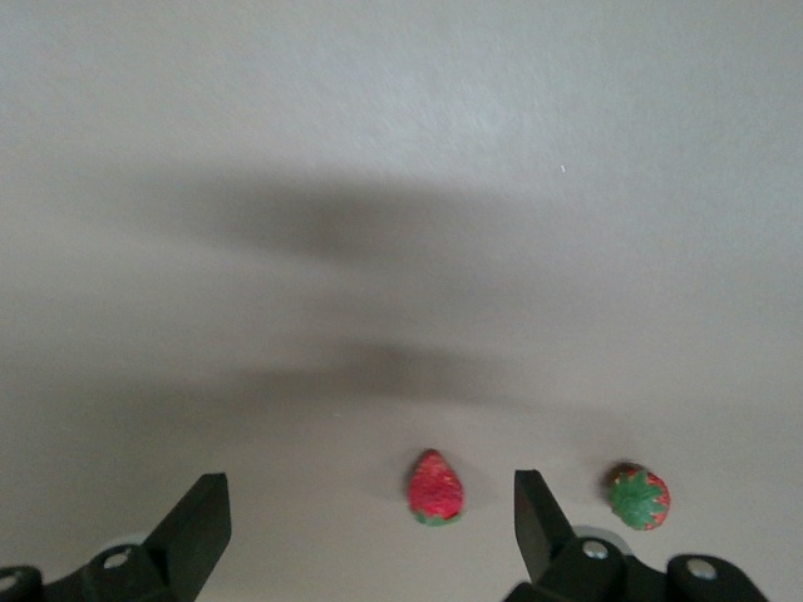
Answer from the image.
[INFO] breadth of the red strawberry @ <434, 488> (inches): 1.2
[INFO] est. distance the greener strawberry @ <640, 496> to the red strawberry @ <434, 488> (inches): 4.3
